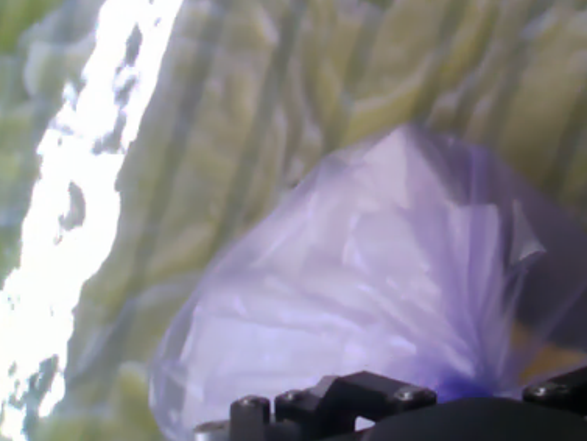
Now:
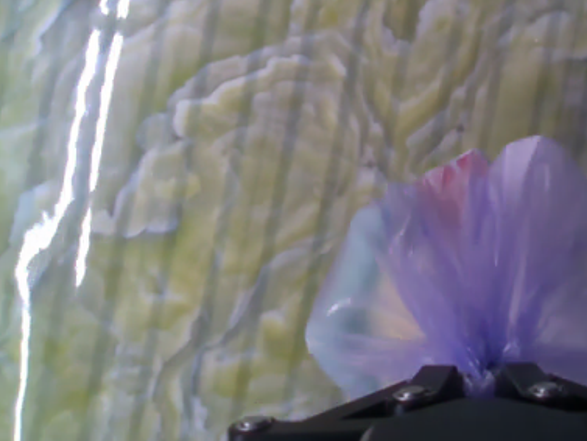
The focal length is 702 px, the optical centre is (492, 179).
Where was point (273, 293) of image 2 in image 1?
[138, 339]
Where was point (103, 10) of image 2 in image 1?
out of view
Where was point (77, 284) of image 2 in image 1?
out of view
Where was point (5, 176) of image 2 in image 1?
out of view
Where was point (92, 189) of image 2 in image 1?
out of view
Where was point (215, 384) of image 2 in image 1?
[53, 440]
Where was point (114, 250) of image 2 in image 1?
out of view
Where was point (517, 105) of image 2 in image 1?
[535, 137]
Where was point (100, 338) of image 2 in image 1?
out of view
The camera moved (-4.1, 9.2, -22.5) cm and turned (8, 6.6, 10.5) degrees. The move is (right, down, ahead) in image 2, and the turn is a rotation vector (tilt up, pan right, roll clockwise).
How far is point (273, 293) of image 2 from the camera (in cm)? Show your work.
In image 1: (138, 339)
Lens distortion: small
With the camera's turn undone = (138, 339) rotated by (-8, -6.6, -10.5) degrees = (58, 540)
Disparity in y = 540 - 293 = 247 px
Pixels from centre = 540 - 179 = 361 px
Depth = (focal length * move down - pixels from centre * move ahead) / disparity = (702 * 9.2 - 361 * (-22.5)) / 247 = (6458.4 - (-8122.5)) / 247 = 14580.9 / 247 = 59.0 cm
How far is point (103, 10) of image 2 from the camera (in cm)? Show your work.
In image 1: out of view, so can't triangulate
Estimated depth ~ 58.2 cm
